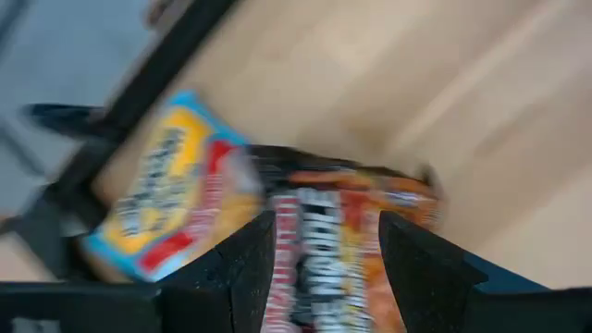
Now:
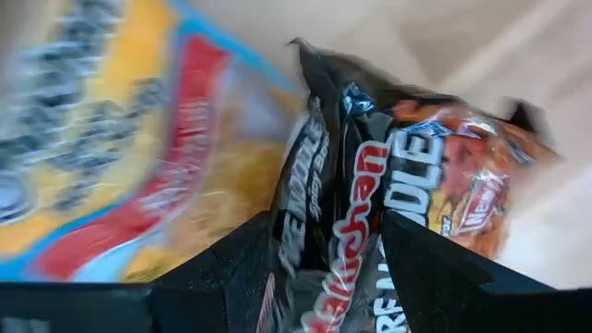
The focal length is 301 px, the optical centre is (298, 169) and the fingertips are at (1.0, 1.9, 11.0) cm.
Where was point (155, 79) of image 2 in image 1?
[198, 163]
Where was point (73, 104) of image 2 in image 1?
[163, 176]
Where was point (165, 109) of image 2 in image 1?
[201, 178]
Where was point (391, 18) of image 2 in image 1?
[336, 116]
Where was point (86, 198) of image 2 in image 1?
[163, 225]
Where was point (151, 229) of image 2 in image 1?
[193, 243]
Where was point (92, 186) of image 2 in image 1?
[167, 219]
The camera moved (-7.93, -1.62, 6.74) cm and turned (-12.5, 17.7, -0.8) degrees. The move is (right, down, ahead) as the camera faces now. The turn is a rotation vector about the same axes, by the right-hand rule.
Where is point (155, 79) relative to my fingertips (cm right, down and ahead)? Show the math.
Same point in image 1: (198, 163)
Lens distortion: small
With the camera's turn undone = (198, 163) rotated by (12.5, -17.7, 0.8) degrees = (73, 86)
Shift in x = 73 - 155 = -82 px
Pixels from centre = 73 - 298 = -225 px
Depth = (focal length * move right - pixels from centre * move ahead) / shift = (301 * (-7.93) - (-225) * 6.74) / (-82) = (-2386.93 - (-1516.5)) / (-82) = -870.43 / (-82) = 10.6 cm
Right of the camera = (x - centre x) * depth / focal length = (155 - 298) * 10.6 / 301 = -5.0 cm
Down from the camera = (y - centre y) * depth / focal length = (79 - 169) * 10.6 / 301 = -3.2 cm
Offset = (right, down, depth) - fingertips = (-5.0, -3.2, 10.6) - (1.0, 1.9, 11.0) = (-6.0, -5.1, -0.4) cm
Would the fingertips close on that exact spot? no
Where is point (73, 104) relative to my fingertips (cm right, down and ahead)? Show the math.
Same point in image 1: (163, 176)
Lens distortion: small
With the camera's turn undone = (163, 176) rotated by (12.5, -17.7, 0.8) degrees = (23, 100)
Shift in x = 23 - 73 = -50 px
Pixels from centre = 23 - 298 = -275 px
Depth = (focal length * move right - pixels from centre * move ahead) / shift = (301 * (-7.93) - (-275) * 6.74) / (-50) = (-2386.93 - (-1853.5)) / (-50) = -533.43 / (-50) = 10.7 cm
Right of the camera = (x - centre x) * depth / focal length = (73 - 298) * 10.7 / 301 = -8.0 cm
Down from the camera = (y - centre y) * depth / focal length = (104 - 169) * 10.7 / 301 = -2.3 cm
Offset = (right, down, depth) - fingertips = (-8.0, -2.3, 10.7) - (1.0, 1.9, 11.0) = (-9.0, -4.2, -0.3) cm
Would the fingertips close on that exact spot? no
